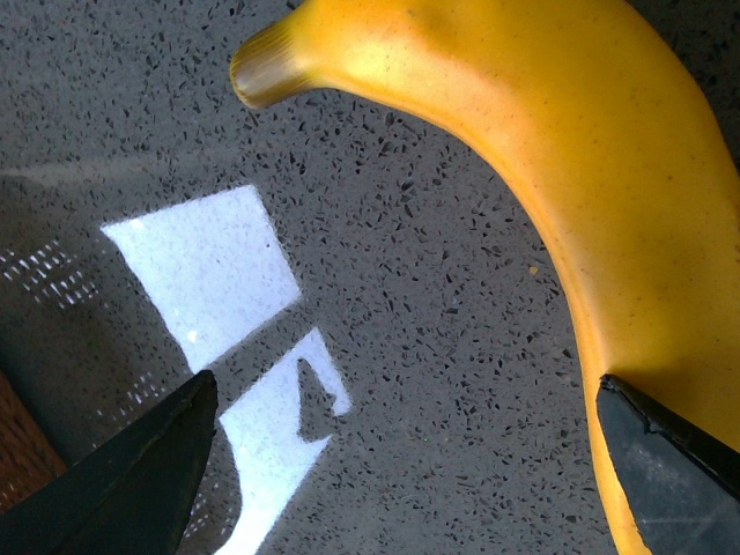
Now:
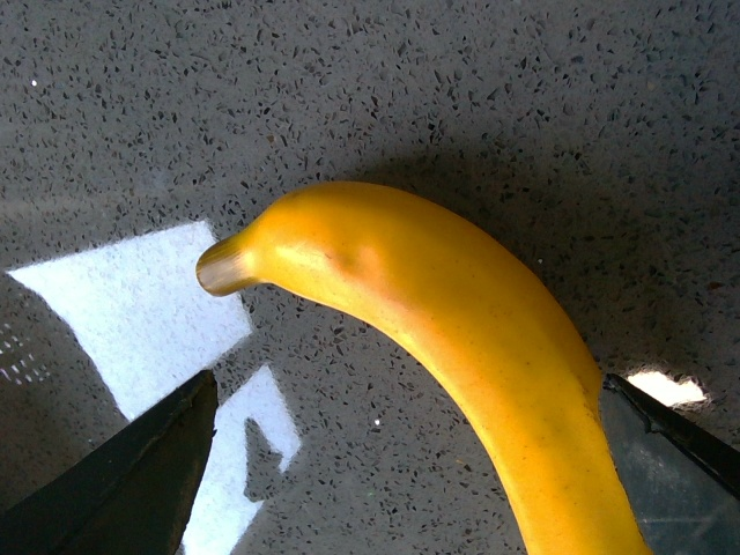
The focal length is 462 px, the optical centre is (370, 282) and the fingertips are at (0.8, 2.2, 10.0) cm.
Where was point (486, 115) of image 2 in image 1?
out of view
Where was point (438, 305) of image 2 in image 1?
[558, 83]
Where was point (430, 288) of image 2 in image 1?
[551, 57]
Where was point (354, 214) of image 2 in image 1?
out of view
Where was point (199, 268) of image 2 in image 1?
[235, 69]
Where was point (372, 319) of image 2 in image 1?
[457, 116]
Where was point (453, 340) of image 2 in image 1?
[569, 137]
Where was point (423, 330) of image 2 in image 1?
[528, 122]
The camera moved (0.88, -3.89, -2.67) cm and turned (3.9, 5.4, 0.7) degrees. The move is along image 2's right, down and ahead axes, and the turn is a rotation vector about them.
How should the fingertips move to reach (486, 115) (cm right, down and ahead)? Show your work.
Same point in image 1: out of view, so can't triangulate
Estimated depth ≈ 13.2 cm
Right of the camera = (x − centre x) × depth / focal length = (486 − 370) × 13.2 / 462 = 3.3 cm
Down from the camera = (y − centre y) × depth / focal length = (115 − 282) × 13.2 / 462 = -4.8 cm
Offset = (right, down, depth) − fingertips = (3.3, -4.8, 13.2) − (0.8, 2.2, 10.0) = (2.5, -7.0, 3.2) cm
Would closing now pinch that exact spot? no
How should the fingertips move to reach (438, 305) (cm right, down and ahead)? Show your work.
Same point in image 1: (558, 83)
Lens distortion: small
Without the rotation = (558, 83) rotated by (-3.9, -5.4, -0.7) degrees = (503, 123)
Parallax in y = 123 − 305 = -182 px
Pixels from centre = 123 − 282 = -159 px
Depth = (focal length × move down − pixels from centre × move ahead) / parallax = (462 × (-3.89) − (-159) × (-2.67)) / (-182) = (-1797.18 − 424.53) / (-182) = -2221.71 / (-182) = 12.2 cm
Right of the camera = (x − centre x) × depth / focal length = (438 − 370) × 12.2 / 462 = 1.8 cm
Down from the camera = (y − centre y) × depth / focal length = (305 − 282) × 12.2 / 462 = 0.6 cm
Offset = (right, down, depth) − fingertips = (1.8, 0.6, 12.2) − (0.8, 2.2, 10.0) = (1.0, -1.6, 2.2) cm
Would closing now pinch that exact spot? no
